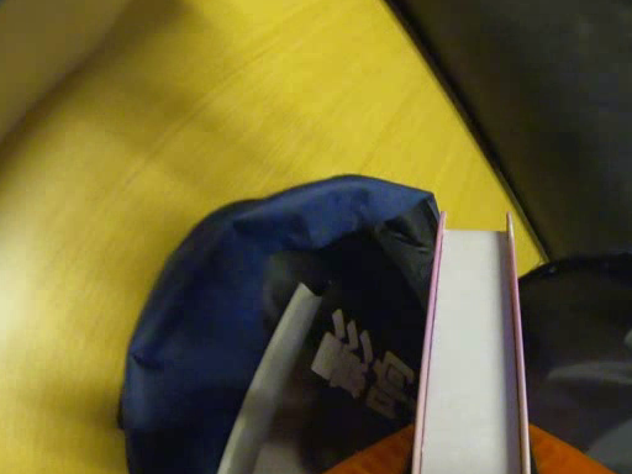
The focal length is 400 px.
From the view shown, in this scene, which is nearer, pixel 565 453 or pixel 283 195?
pixel 565 453

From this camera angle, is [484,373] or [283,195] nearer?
[484,373]

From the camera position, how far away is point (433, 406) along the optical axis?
108 mm

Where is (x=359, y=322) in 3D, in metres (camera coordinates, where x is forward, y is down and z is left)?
(0.233, 0.058, -0.025)

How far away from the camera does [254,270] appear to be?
21.4 cm

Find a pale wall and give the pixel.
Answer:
(49, 12)

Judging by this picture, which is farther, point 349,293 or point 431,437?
point 349,293

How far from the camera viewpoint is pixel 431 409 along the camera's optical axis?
0.355 feet

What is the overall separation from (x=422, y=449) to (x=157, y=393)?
12.4cm

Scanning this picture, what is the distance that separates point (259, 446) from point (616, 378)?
17.6 centimetres

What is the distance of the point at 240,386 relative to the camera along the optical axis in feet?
0.609

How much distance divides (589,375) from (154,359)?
0.202m

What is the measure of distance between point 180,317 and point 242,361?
0.041m

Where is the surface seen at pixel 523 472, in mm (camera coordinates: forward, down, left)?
(79, 75, -50)

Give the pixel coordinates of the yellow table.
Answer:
[207,126]

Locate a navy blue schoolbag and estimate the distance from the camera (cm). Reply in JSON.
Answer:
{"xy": [222, 335], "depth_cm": 19.4}

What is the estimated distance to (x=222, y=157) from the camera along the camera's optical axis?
0.757 feet

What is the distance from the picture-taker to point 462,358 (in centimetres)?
11.9

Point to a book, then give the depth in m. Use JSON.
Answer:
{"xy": [469, 398], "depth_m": 0.106}

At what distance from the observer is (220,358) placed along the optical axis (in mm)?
188

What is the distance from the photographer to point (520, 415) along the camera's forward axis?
0.312 feet
